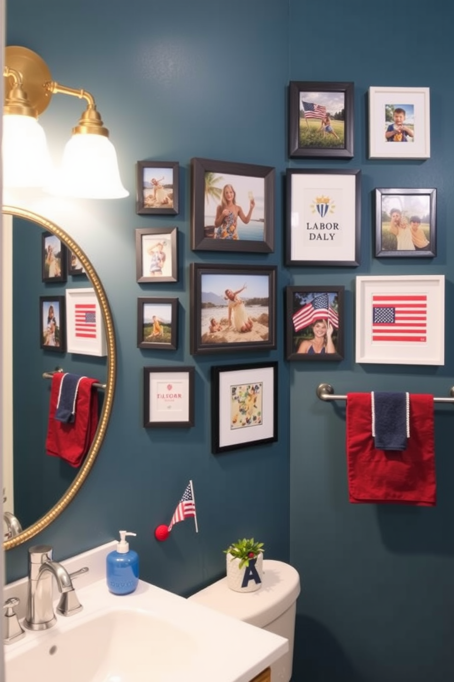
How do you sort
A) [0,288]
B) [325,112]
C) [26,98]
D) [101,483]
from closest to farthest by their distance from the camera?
1. [0,288]
2. [26,98]
3. [101,483]
4. [325,112]

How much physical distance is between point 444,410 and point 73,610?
1.24 meters

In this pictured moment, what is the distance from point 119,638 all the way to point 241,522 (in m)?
0.61

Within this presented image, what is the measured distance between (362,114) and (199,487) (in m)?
1.25

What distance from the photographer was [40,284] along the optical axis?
146 centimetres

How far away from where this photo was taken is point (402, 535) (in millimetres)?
2045

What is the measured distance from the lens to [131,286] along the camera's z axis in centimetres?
170

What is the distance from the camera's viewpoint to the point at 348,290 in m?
2.02

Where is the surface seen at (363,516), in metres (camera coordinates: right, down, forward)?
(0.44, 0.56, 2.05)

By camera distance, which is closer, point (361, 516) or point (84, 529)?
point (84, 529)

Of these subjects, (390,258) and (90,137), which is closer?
(90,137)

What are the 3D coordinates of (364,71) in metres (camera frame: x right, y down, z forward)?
(0.43, -0.83, 1.99)

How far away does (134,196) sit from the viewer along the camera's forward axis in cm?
170

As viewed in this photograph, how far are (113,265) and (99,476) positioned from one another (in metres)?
0.55

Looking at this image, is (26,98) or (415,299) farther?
(415,299)

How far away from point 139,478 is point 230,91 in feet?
3.72

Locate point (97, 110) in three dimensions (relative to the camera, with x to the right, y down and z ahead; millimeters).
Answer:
(-329, -585, 1630)

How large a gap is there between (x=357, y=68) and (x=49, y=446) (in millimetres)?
1450

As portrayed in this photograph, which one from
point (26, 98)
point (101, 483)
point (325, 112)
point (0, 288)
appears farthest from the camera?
point (325, 112)

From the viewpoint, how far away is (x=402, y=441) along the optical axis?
6.22ft

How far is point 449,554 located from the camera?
204 centimetres

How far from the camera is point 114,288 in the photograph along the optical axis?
167cm

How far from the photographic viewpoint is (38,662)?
1.31 m
